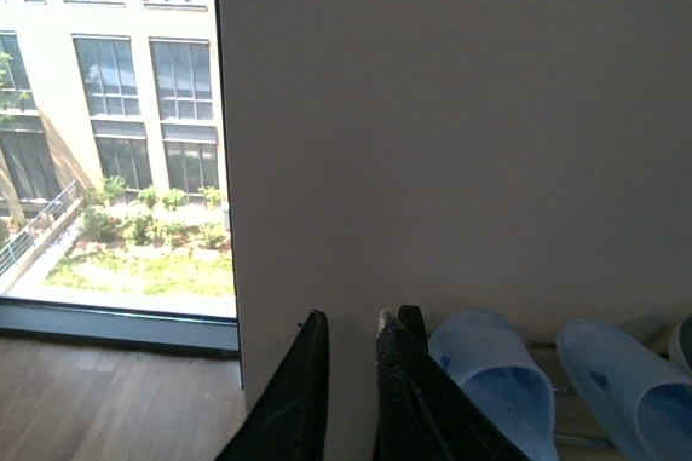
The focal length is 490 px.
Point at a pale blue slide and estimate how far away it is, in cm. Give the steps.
Pixel: (636, 395)
Endpoints: (606, 430), (684, 374)
Apparent size = sqrt((684 - 606)^2 + (430 - 374)^2) = 96 px
True size ≈ 7.8 cm
Distance from the camera = focal length * true size / apparent size = 490 * 7.8 / 96 = 39.8 cm
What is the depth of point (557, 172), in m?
0.45
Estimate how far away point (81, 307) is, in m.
1.19
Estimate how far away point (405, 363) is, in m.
0.08
